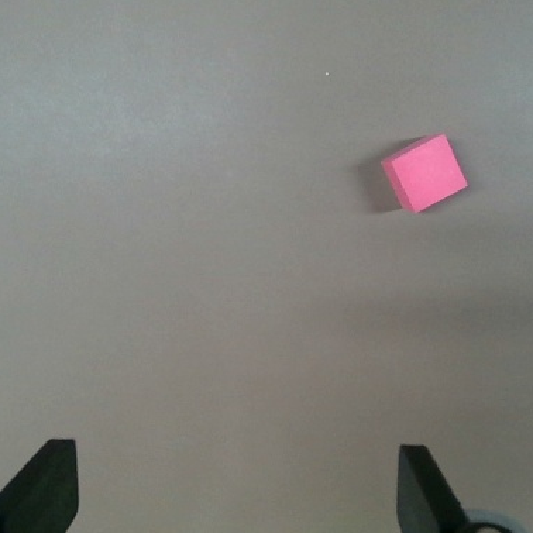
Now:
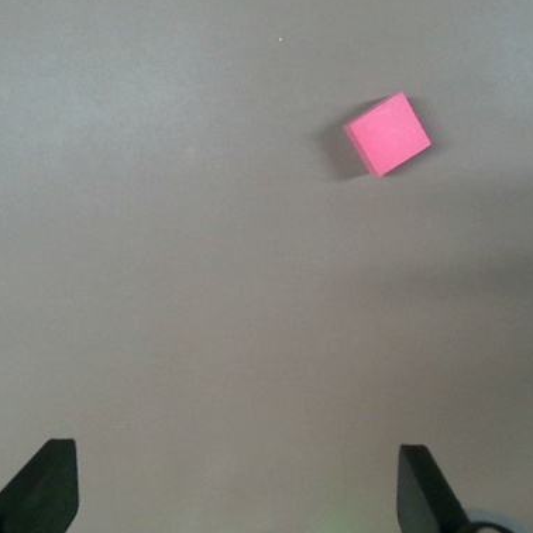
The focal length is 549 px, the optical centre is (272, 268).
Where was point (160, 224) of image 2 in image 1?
[193, 243]
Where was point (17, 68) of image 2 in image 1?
[67, 80]
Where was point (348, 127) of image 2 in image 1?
[388, 163]
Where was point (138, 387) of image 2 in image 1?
[156, 402]
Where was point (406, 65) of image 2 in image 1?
[446, 107]
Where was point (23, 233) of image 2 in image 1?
[56, 241]
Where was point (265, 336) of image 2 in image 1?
[287, 360]
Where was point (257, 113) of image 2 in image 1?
[298, 142]
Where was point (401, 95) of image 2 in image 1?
[442, 136]
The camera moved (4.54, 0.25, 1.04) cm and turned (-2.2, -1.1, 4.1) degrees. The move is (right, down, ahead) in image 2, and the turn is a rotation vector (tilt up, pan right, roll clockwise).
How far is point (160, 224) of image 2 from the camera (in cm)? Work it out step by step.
In image 1: (193, 243)
Lens distortion: small
Corrected for the turn = (193, 243) rotated by (2.2, 1.1, -4.1) degrees = (201, 227)
Parallax in x = 201 - 160 = 41 px
Pixels from centre = 201 - 272 = -71 px
Depth = (focal length * move right - pixels from centre * move ahead) / parallax = (549 * 4.54 - (-71) * 1.04) / 41 = (2492.46 - (-73.84)) / 41 = 2566.3 / 41 = 62.6 cm
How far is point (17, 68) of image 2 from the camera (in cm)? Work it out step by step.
In image 1: (67, 80)
Lens distortion: small
Corrected for the turn = (67, 80) rotated by (2.2, 1.1, -4.1) degrees = (63, 73)
Parallax in x = 63 - 17 = 46 px
Pixels from centre = 63 - 272 = -209 px
Depth = (focal length * move right - pixels from centre * move ahead) / parallax = (549 * 4.54 - (-209) * 1.04) / 46 = (2492.46 - (-217.36)) / 46 = 2709.82 / 46 = 58.9 cm
